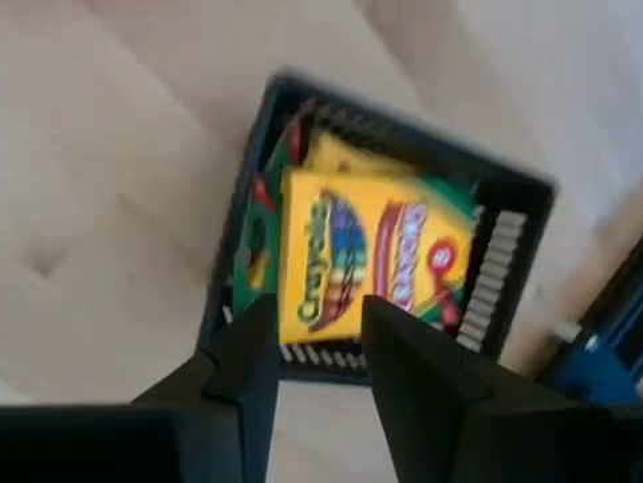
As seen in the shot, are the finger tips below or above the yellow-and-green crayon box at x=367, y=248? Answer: below
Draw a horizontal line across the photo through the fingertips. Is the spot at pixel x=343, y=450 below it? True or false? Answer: true
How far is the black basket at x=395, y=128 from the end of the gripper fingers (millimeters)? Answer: about 96 millimetres
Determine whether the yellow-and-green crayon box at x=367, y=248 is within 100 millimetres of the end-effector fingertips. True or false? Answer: true
